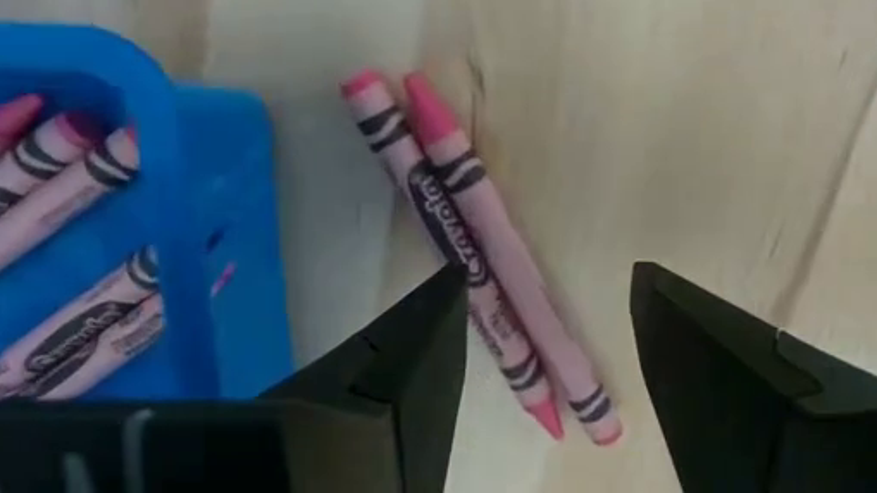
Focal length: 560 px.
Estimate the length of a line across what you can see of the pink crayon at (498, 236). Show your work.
Physical size ~ 9.3 cm
Endpoints: (407, 76), (614, 440)
Apparent size = sqrt((614 - 407)**2 + (440 - 76)**2) = 419 px
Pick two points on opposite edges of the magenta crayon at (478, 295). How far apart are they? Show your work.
Physical size ~ 9.2 cm
Endpoints: (355, 76), (559, 438)
Apparent size = sqrt((559 - 355)**2 + (438 - 76)**2) = 416 px
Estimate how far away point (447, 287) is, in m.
0.09
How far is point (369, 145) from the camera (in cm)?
11.6
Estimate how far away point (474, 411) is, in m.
0.13
